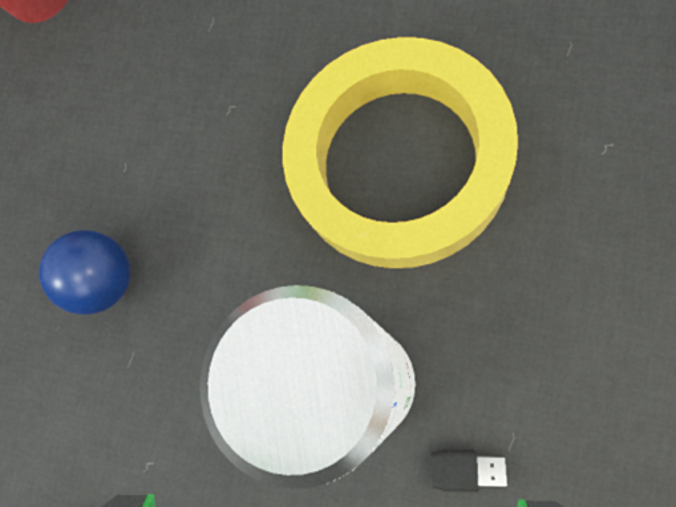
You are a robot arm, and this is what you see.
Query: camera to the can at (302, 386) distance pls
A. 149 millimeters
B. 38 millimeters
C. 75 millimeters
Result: A. 149 millimeters
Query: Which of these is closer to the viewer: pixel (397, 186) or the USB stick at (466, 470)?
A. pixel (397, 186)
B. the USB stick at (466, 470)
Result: B. the USB stick at (466, 470)
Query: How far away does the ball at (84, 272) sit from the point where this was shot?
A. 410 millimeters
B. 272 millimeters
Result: B. 272 millimeters
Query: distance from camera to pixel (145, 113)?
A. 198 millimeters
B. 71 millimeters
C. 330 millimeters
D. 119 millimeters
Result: C. 330 millimeters
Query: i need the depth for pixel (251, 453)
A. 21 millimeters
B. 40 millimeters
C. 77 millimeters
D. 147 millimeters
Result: D. 147 millimeters
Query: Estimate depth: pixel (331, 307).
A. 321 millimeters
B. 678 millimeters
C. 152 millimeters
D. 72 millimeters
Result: C. 152 millimeters
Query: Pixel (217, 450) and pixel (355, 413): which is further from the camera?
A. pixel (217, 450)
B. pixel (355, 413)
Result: A. pixel (217, 450)
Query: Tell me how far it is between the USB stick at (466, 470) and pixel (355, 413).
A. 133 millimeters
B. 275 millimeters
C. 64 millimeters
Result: A. 133 millimeters
